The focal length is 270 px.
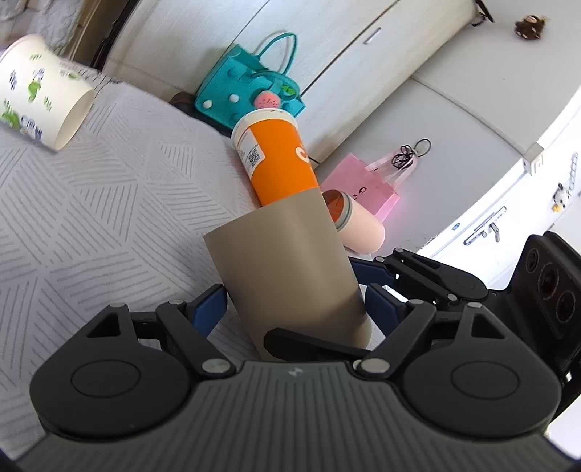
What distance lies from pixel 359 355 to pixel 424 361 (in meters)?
0.045

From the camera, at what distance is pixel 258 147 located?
0.921 feet

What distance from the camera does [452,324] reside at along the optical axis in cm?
8.4

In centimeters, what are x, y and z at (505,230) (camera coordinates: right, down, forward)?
(84.7, 2.4, 84.4)

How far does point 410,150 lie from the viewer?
3.023 feet

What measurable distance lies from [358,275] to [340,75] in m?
0.996

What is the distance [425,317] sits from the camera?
0.276ft

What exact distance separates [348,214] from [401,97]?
1041 millimetres

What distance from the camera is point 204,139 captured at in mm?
298

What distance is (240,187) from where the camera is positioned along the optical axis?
28.7cm

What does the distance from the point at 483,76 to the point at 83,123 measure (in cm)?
125.3

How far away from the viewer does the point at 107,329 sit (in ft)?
0.249

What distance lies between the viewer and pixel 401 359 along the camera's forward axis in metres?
0.061

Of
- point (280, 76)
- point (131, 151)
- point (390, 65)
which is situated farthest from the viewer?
point (390, 65)

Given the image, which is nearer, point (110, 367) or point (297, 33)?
point (110, 367)

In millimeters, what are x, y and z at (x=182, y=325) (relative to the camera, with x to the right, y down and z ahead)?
(-37, 34, 81)

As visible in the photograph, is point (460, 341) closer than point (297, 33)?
Yes

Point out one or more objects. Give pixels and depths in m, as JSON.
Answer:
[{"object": "taupe cup", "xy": [286, 269], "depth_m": 0.122}]
